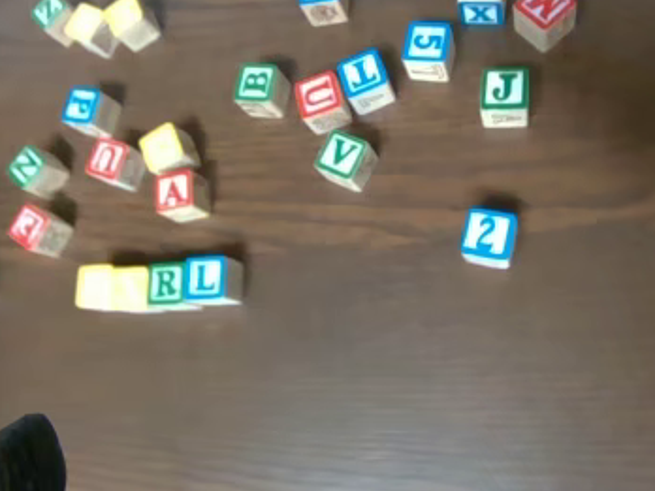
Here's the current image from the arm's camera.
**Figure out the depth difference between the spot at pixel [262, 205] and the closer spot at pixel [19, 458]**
~37.3cm

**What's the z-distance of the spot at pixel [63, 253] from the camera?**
~50.9cm

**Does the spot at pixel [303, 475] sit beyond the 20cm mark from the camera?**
yes

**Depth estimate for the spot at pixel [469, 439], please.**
~38.1cm

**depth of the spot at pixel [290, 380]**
~42.5cm

